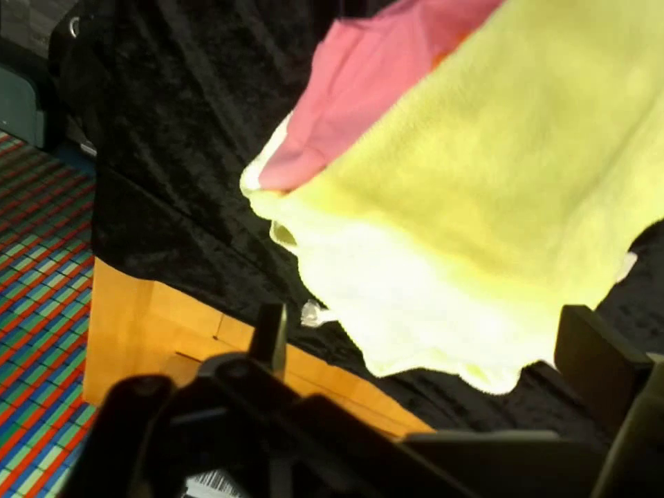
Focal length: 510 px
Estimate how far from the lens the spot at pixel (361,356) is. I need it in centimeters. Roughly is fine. about 47 centimeters
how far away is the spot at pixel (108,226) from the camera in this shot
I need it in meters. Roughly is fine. about 0.48 meters
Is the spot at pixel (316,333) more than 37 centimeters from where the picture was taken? yes
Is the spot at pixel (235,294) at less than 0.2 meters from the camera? no
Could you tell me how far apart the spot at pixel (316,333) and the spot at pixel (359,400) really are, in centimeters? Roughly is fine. about 10 centimeters
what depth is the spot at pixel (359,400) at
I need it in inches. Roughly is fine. about 20 inches
